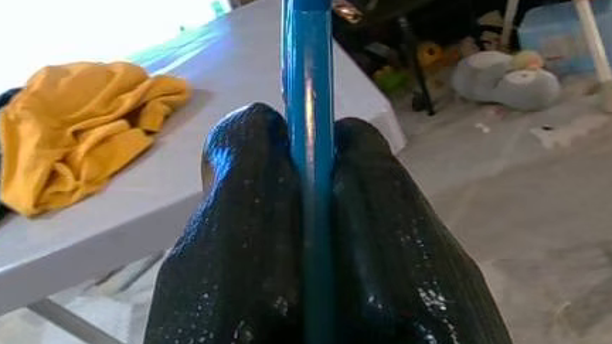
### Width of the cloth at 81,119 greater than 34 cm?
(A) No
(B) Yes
(A)

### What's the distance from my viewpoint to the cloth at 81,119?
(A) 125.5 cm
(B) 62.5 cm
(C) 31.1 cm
(B)

